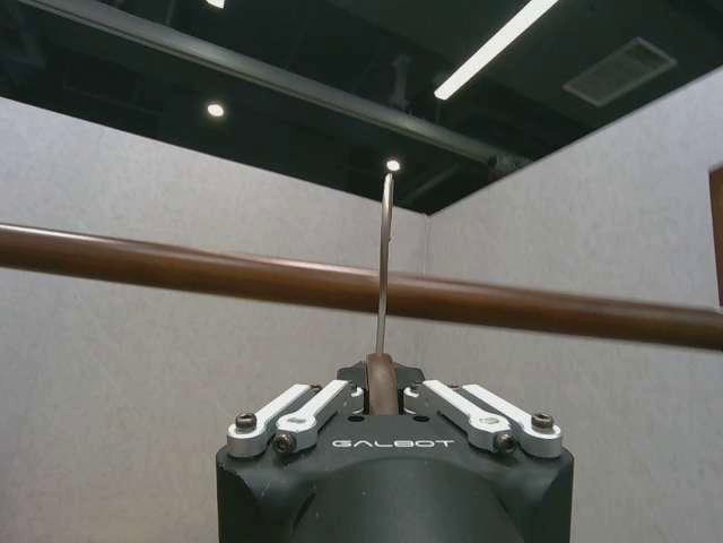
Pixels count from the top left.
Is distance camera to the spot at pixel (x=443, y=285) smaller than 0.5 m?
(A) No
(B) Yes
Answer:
(B) Yes
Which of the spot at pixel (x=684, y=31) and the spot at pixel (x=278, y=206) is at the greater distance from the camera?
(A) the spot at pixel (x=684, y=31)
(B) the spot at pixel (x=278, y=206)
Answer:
(A) the spot at pixel (x=684, y=31)
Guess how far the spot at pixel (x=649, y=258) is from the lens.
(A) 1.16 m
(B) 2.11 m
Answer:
(A) 1.16 m
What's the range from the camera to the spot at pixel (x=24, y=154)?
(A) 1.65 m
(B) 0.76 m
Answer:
(A) 1.65 m
